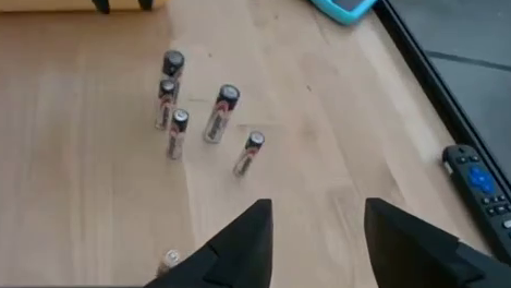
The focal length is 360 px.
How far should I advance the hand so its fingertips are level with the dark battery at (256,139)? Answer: About 125 millimetres
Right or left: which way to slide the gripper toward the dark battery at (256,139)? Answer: Left
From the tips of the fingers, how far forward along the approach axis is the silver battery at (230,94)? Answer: About 143 millimetres
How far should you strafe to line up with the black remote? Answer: Right by 177 millimetres
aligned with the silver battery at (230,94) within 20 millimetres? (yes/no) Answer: No
